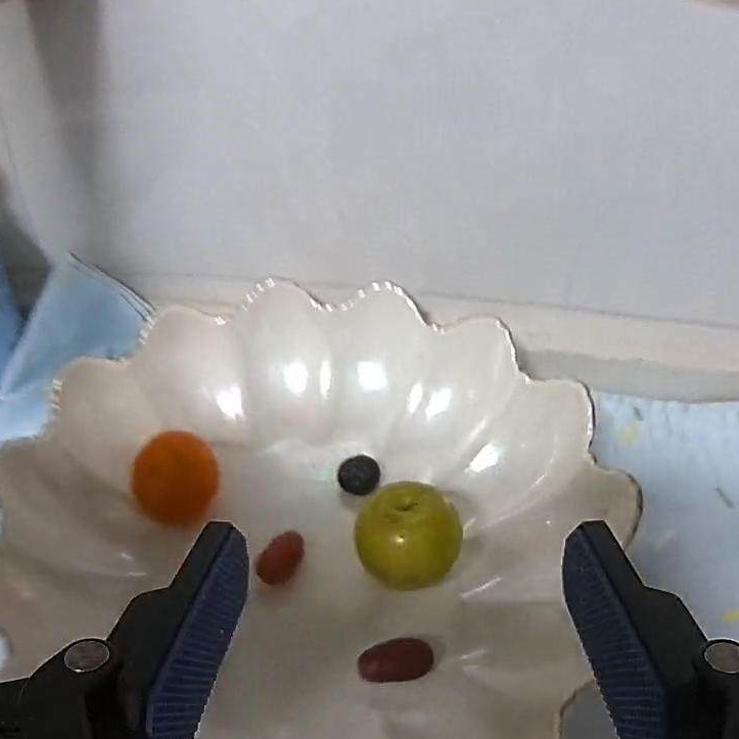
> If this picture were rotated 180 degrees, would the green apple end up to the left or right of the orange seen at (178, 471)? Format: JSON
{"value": "left"}
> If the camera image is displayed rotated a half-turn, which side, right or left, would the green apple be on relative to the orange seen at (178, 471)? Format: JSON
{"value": "left"}
